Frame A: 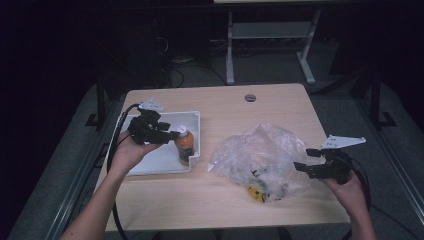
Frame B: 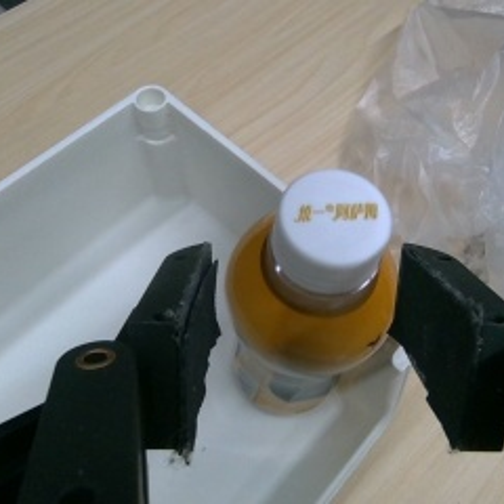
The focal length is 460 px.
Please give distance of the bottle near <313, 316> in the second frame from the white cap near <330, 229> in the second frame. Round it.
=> 3 cm
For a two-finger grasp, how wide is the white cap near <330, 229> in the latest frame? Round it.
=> 3 cm
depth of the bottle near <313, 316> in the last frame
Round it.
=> 13 cm
